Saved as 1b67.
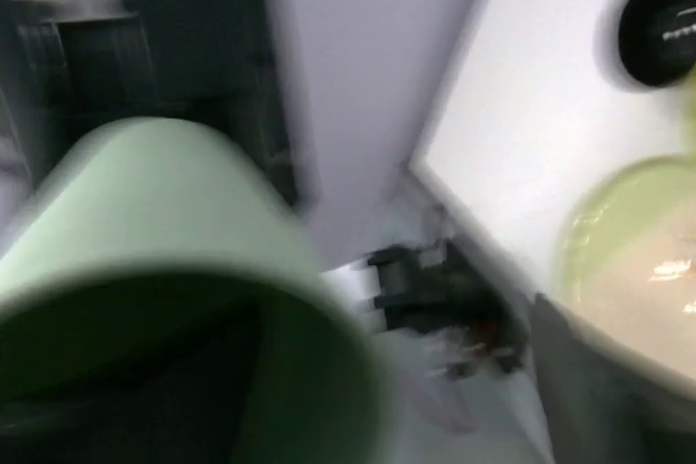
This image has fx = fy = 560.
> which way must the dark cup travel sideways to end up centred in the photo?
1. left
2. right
1
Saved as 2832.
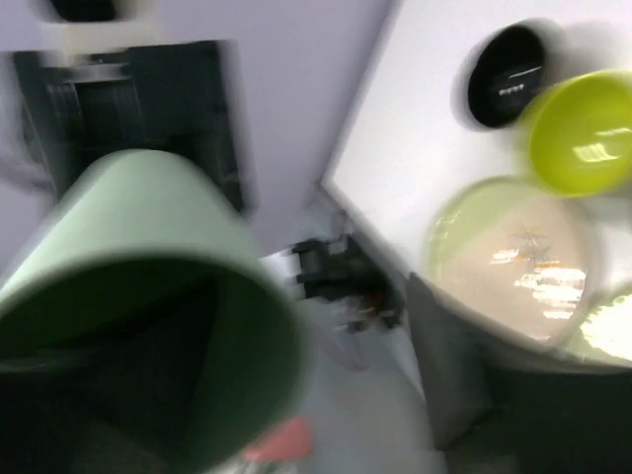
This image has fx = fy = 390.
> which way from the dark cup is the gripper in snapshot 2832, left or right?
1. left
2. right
1
